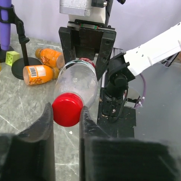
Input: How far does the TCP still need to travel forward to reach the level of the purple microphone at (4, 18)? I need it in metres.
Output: 0.324 metres
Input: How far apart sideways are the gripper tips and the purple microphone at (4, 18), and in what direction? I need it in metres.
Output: left by 0.196 metres
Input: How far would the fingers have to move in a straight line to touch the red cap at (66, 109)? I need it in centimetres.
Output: 1.2 centimetres
